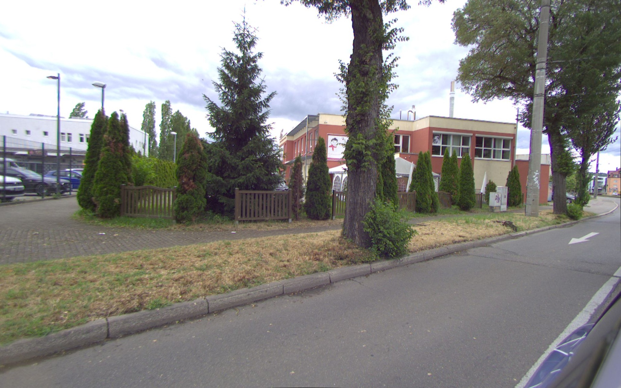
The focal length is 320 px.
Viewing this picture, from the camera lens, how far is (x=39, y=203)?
44.3ft

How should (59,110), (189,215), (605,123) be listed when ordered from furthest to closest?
(605,123) > (59,110) > (189,215)

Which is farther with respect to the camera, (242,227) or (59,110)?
(59,110)

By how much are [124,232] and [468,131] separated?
2702 centimetres

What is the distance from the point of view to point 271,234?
8.65 m

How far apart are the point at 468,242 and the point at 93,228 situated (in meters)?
10.1

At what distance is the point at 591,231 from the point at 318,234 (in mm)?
11895

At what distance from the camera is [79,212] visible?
10758 millimetres

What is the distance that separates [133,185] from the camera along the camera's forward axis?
10870 mm

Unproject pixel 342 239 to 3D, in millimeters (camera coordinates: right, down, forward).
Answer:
(764, 983, 6727)

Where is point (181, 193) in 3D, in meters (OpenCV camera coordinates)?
(-3.76, 0.08, 9.70)

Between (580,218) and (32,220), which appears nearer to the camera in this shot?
(32,220)

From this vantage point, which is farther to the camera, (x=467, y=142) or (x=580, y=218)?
(x=467, y=142)

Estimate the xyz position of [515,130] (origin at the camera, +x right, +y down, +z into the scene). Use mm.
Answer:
(18297, -5037, 28045)

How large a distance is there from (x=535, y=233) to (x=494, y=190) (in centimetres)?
1108

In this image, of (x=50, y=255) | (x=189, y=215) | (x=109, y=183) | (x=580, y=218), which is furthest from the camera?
(x=580, y=218)

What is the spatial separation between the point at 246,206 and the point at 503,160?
26.1 meters

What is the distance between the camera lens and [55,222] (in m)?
9.30

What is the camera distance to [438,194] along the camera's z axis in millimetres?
16770

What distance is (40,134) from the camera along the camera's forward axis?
55754mm

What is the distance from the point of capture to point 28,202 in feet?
44.5

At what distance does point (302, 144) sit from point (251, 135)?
74.0ft

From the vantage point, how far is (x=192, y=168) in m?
9.34
